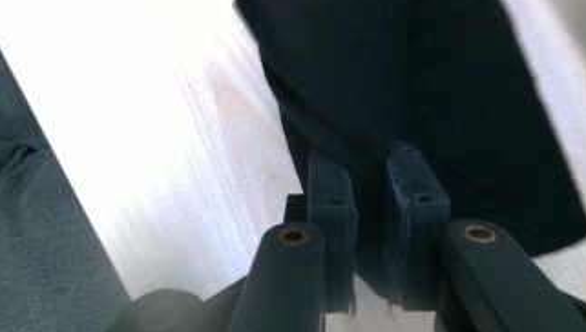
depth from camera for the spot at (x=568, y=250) Somewhere near 122 mm.
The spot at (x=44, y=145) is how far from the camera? Around 306 mm.
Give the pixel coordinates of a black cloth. (x=433, y=84)
